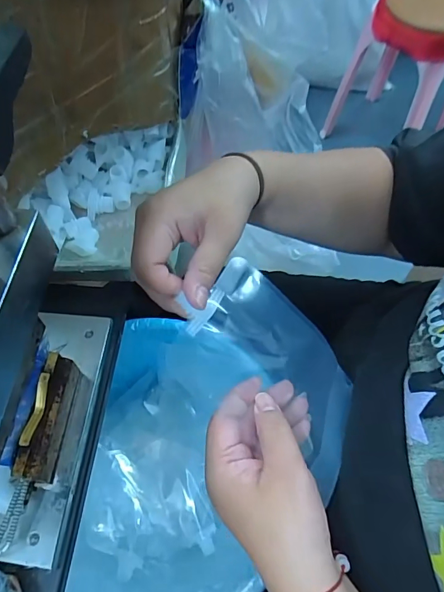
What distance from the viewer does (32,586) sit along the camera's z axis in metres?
0.309

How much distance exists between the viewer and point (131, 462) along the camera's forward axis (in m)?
0.622

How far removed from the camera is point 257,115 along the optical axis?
0.528 meters

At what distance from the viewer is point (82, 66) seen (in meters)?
0.354

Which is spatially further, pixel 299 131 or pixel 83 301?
pixel 299 131

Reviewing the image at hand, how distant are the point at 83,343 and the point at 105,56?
273 mm

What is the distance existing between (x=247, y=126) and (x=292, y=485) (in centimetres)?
42.3

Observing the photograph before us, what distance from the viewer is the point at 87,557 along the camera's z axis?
0.496 metres

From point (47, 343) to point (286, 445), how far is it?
25.5cm

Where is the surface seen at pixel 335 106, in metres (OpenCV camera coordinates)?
(0.350, -0.610, 1.388)

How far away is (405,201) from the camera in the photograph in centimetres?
39.5

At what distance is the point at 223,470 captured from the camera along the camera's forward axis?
0.926ft

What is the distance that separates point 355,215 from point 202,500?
43.5 cm

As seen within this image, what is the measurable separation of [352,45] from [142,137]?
1.220 meters

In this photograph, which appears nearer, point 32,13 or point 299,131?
point 32,13

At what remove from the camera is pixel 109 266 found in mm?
393

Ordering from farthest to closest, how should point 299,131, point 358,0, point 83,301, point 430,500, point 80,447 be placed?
point 358,0 > point 299,131 > point 83,301 > point 80,447 > point 430,500

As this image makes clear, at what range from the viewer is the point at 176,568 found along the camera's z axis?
1.755 feet

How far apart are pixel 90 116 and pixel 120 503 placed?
51.4 cm

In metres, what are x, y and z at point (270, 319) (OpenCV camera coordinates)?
(0.038, 0.023, 0.370)

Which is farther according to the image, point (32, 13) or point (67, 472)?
point (67, 472)

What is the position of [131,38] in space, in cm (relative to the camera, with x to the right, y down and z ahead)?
(-8.9, -24.0, 37.8)

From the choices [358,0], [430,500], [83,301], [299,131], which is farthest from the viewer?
[358,0]
